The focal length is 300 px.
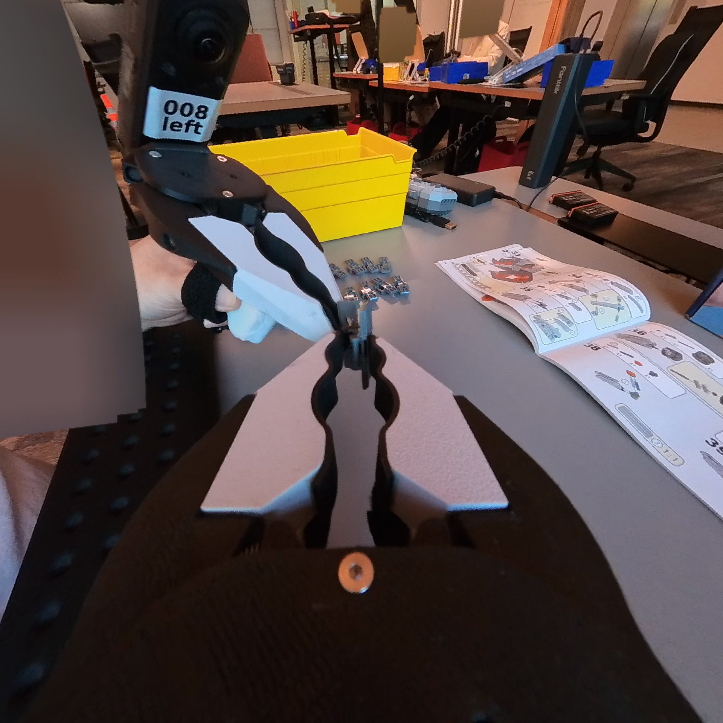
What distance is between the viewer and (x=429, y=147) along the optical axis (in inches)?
124.19

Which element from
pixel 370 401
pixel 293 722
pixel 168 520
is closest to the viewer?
pixel 293 722

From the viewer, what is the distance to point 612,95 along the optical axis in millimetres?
1791

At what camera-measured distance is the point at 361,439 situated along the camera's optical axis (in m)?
0.219

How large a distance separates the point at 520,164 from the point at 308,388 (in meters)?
3.292

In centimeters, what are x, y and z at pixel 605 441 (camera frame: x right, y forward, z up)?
(16.8, 20.9, -5.5)

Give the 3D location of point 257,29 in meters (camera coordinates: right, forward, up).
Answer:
(-1.676, 4.865, 5.324)

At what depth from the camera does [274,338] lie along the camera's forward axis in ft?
0.993

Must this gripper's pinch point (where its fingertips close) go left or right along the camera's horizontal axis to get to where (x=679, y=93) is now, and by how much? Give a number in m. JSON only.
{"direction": "right", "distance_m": 4.491}

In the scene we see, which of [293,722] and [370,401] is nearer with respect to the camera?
[293,722]

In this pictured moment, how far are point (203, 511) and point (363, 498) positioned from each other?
0.465 ft

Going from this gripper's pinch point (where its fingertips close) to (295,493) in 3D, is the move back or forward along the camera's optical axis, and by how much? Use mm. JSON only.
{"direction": "back", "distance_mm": 86}

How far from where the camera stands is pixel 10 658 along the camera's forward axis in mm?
130

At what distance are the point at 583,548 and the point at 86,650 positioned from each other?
0.274 ft

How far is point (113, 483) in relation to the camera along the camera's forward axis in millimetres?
182

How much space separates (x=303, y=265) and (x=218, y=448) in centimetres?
12.5

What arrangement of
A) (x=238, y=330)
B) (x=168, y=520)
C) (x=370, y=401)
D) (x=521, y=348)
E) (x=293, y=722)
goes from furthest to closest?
(x=521, y=348)
(x=370, y=401)
(x=238, y=330)
(x=168, y=520)
(x=293, y=722)

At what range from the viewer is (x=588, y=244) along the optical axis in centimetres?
40.8

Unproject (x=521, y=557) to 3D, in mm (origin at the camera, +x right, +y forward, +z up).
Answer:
(29, 56, -36)

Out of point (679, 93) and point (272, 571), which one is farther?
point (679, 93)

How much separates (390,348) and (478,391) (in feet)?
0.501

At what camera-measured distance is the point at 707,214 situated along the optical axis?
2.136 metres

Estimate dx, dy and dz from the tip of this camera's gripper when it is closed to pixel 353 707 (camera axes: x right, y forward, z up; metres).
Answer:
(0.001, -0.115, -0.056)

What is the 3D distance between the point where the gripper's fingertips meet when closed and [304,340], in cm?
15.6

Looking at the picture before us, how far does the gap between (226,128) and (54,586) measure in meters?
1.754

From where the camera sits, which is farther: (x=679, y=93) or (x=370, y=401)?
(x=679, y=93)

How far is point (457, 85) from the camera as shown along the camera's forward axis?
2127mm
